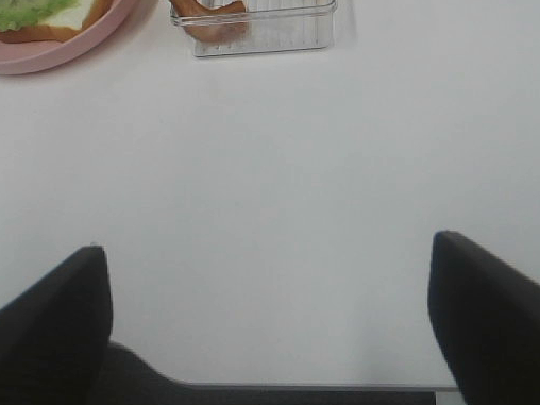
To line up with the bread at (61, 27), the gripper must shift left.
The bread at (61, 27) lies ahead of the gripper tips, along the gripper axis, by 0.38m.
